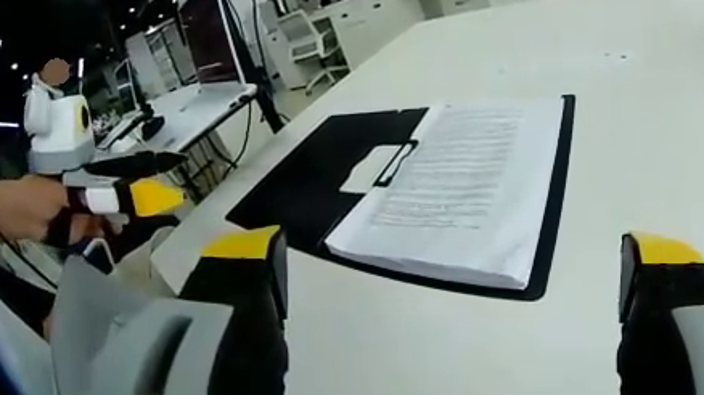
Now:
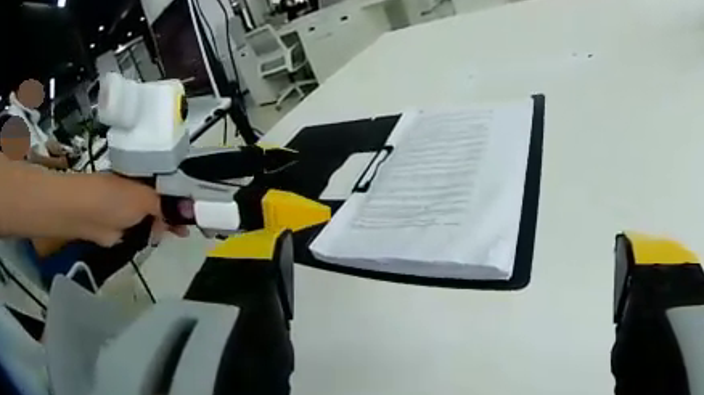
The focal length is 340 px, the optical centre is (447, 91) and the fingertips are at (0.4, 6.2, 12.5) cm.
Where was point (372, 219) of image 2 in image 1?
[391, 216]
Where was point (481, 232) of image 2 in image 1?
[500, 237]
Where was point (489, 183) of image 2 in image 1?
[513, 186]
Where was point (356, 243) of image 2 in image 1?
[373, 240]
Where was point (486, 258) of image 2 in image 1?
[503, 266]
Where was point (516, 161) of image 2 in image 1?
[542, 164]
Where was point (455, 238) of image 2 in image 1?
[474, 242]
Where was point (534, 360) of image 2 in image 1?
[542, 372]
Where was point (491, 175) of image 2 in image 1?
[515, 178]
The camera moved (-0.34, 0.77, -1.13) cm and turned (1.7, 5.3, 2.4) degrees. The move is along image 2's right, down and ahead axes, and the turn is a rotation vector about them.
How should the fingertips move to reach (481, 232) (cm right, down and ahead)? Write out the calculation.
Same point in image 1: (500, 237)
Lens distortion: too large to triangulate
Depth by eye ≈ 28.4 cm
Right of the camera ≈ 3.0 cm
Down from the camera ≈ 12.6 cm
Offset = (right, down, depth) - fingertips = (3.0, 12.6, 28.4) - (0.4, 6.2, 12.5) = (2.6, 6.4, 15.9) cm
Between the fingers? no
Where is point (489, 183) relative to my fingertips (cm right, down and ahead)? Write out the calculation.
Same point in image 1: (513, 186)
Lens distortion: too large to triangulate
Depth by eye ≈ 34.2 cm
Right of the camera ≈ 4.3 cm
Down from the camera ≈ 9.6 cm
Offset = (right, down, depth) - fingertips = (4.3, 9.6, 34.2) - (0.4, 6.2, 12.5) = (3.9, 3.4, 21.7) cm
Between the fingers? no
